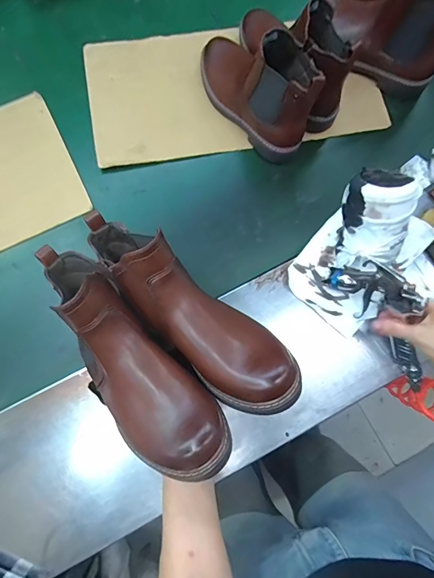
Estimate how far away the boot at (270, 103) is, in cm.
57.3
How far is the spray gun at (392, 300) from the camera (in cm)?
51.4
